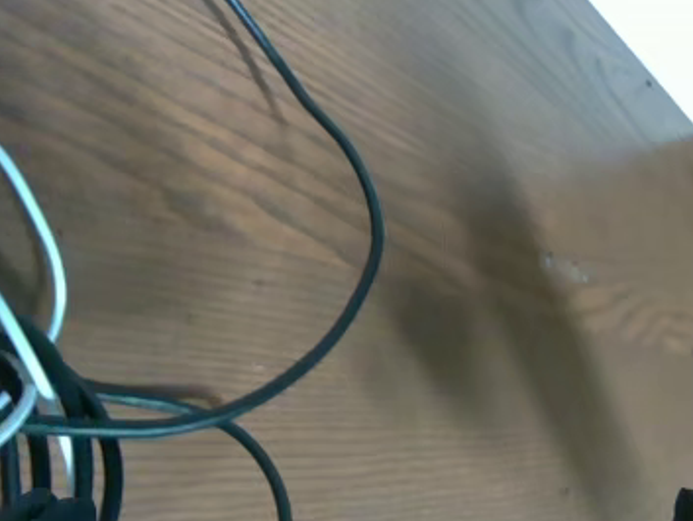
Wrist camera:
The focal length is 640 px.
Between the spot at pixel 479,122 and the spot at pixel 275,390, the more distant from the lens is the spot at pixel 479,122.
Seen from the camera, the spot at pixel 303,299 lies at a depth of 29.5 cm.
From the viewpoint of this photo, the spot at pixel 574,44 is 61.0 cm away.
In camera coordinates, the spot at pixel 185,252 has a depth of 25.3 cm.
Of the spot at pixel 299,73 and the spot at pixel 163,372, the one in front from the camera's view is the spot at pixel 163,372.
